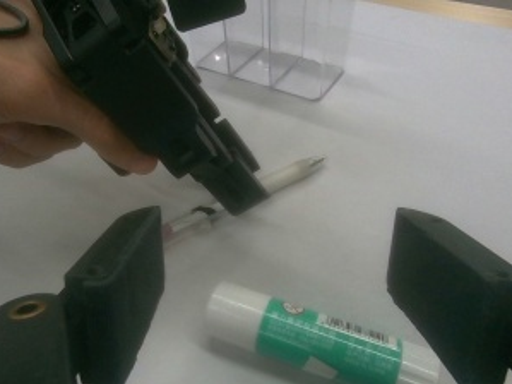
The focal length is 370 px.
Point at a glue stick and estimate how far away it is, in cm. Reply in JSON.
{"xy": [386, 366], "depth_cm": 14.2}
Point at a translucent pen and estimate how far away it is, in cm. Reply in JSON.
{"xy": [206, 213], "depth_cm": 22.2}
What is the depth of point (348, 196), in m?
0.23
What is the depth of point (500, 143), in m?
0.26
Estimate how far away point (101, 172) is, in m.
0.26
